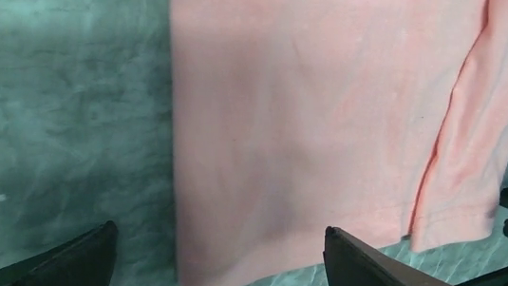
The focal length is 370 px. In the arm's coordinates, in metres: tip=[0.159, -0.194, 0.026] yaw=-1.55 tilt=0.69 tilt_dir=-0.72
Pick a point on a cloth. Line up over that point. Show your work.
Cloth: pixel (354, 93)
Spot straight below the gripper: (196, 212)
Gap right in the image: about 0.084 m
Gap up in the image: about 0.047 m
Image right, in the arm's axes = (cos(yaw), sin(yaw)) = (cos(-1.55), sin(-1.55)) = (0.021, -1.000)
Image up, in the arm's axes = (-sin(yaw), cos(yaw)) = (1.000, 0.021)
Move = gap right * image right + gap up * image up = 0.084 * (0.021, -1.000) + 0.047 * (1.000, 0.021) = (0.049, -0.083) m
Goal = tip + move = (0.159, -0.194) + (0.049, -0.083) = (0.208, -0.277) m
Distance to move = sqrt(0.049^2 + (-0.083)^2) = 0.096 m
Lined up to begin with (within 0.02 m)? 0.096 >= 0.02, so no
